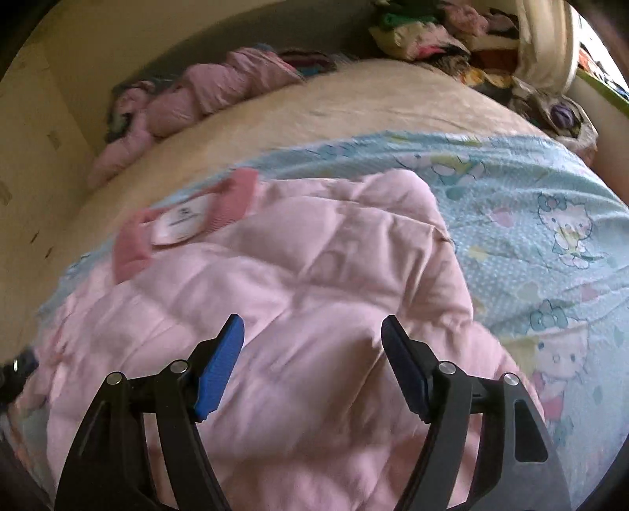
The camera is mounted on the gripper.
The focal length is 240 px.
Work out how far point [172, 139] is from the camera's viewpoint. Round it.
About 0.89 metres.
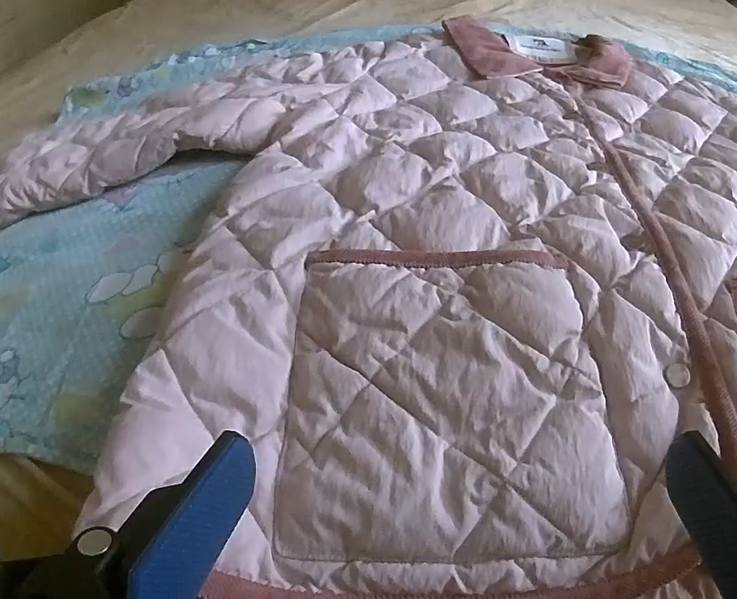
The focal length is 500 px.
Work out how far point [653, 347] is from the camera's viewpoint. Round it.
About 0.23 metres.
